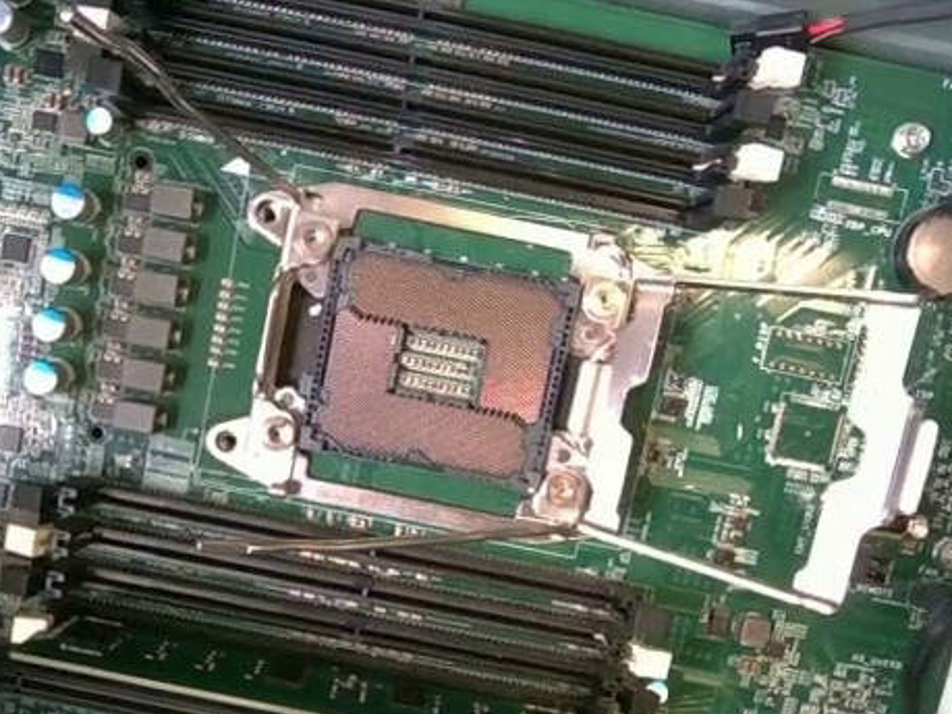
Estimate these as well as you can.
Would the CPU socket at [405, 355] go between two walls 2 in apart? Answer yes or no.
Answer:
No
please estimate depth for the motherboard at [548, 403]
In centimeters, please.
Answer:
~19.7 cm
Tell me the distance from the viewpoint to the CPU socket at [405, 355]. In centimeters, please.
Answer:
~19.8 cm
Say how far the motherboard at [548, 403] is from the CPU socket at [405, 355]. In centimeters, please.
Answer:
~3.6 cm
